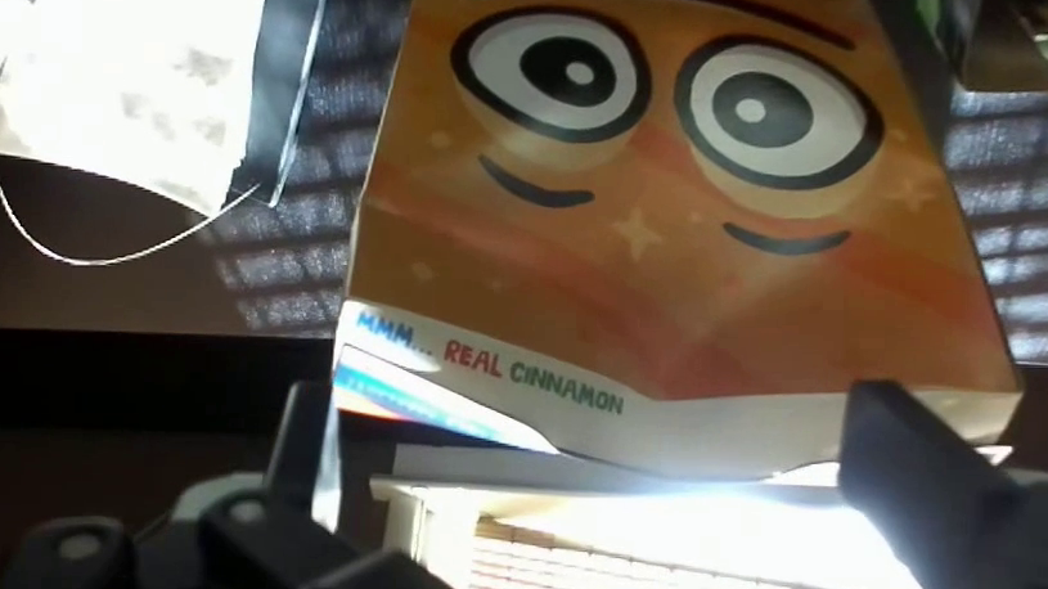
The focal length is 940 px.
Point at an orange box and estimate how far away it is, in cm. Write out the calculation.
Pixel: (665, 252)
Opposite edges: (377, 148), (972, 243)
Span in pixels = sqrt((972 - 377)^2 + (243 - 148)^2) = 603 px
Physical span ≈ 18.6 cm
Distance from the camera = focal length * physical span / span in pixels = 940 * 18.6 / 603 = 29.0 cm
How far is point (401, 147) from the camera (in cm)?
29.6
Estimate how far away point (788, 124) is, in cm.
32.7
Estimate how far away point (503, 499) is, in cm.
114.5
